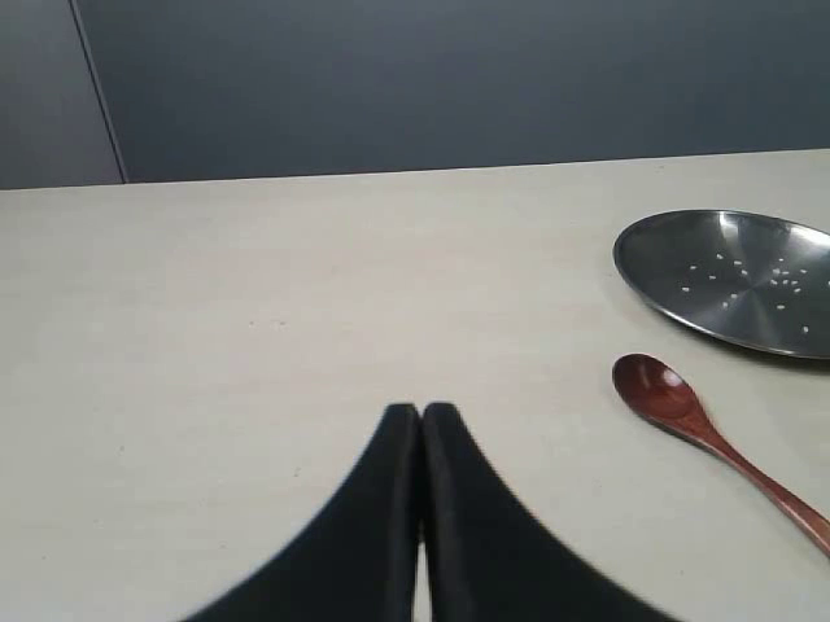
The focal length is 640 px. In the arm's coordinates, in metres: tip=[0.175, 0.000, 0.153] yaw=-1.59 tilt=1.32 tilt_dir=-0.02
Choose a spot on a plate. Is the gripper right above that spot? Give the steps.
Plate: pixel (675, 253)
Spot straight below the gripper: below the image
Gap right in the image ~ 0.209 m
Gap up in the image ~ 0.356 m
Image right, in the arm's axes = (cos(yaw), sin(yaw)) = (cos(-1.59), sin(-1.59)) = (-0.019, -1.000)
Image up, in the arm's axes = (-sin(yaw), cos(yaw)) = (1.000, -0.019)
Move = gap right * image right + gap up * image up = 0.209 * (-0.019, -1.000) + 0.356 * (1.000, -0.019) = (0.352, -0.216) m
New position = tip + move = (0.175, 0.000) + (0.352, -0.216) = (0.527, -0.216) m
Distance to move = sqrt(0.352**2 + (-0.216)**2) = 0.413 m
Lined up (within 0.02 m)? 0.413 >= 0.02, so no
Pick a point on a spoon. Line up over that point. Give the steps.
Spoon: pixel (700, 425)
Spot straight below the gripper: below the image
Gap right in the image ~ 0.157 m
Gap up in the image ~ 0.164 m
Image right, in the arm's axes = (cos(yaw), sin(yaw)) = (cos(-1.59), sin(-1.59)) = (-0.019, -1.000)
Image up, in the arm's axes = (-sin(yaw), cos(yaw)) = (1.000, -0.019)
Move = gap right * image right + gap up * image up = 0.157 * (-0.019, -1.000) + 0.164 * (1.000, -0.019) = (0.161, -0.160) m
New position = tip + move = (0.175, 0.000) + (0.161, -0.160) = (0.336, -0.160) m
Distance to move = sqrt(0.161**2 + (-0.160)**2) = 0.227 m
Lined up before the move (within 0.02 m)? 0.227 >= 0.02, so no
